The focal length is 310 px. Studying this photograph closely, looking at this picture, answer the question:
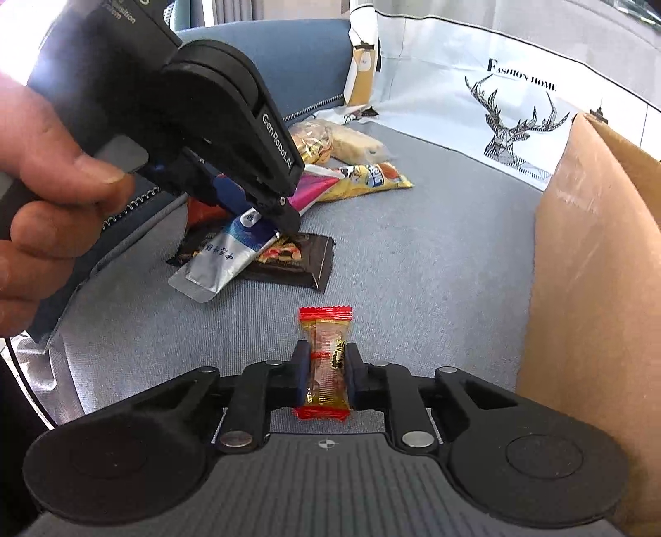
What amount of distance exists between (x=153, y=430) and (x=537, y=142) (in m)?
0.566

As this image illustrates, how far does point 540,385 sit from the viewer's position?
0.134 metres

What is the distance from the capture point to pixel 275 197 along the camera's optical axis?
15.7 centimetres

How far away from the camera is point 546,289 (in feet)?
0.598

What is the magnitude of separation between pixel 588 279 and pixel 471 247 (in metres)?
0.131

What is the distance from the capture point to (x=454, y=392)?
0.075 meters

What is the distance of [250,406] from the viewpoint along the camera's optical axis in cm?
7.0

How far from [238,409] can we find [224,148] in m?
0.100

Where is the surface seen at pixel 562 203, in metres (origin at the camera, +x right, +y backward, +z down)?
(0.197, -0.199, -0.063)

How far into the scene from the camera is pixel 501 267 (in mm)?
232

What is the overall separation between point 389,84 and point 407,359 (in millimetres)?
507

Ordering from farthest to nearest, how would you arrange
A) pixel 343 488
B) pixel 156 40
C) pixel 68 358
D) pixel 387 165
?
pixel 387 165 → pixel 68 358 → pixel 156 40 → pixel 343 488

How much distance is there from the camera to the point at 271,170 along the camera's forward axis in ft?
0.425

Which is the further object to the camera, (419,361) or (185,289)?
(185,289)

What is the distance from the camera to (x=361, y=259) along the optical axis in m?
0.235

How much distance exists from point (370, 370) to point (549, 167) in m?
0.477

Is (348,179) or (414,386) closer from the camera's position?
(414,386)

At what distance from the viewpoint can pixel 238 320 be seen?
19.4 cm

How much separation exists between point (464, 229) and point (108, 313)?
31.0cm

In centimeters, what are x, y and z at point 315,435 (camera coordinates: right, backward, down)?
(-0.3, -5.9, 3.3)

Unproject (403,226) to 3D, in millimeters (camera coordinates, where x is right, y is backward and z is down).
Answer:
(67, -264, -45)

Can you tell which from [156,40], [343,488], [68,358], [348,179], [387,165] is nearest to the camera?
[343,488]

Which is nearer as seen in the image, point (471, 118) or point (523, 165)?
point (523, 165)
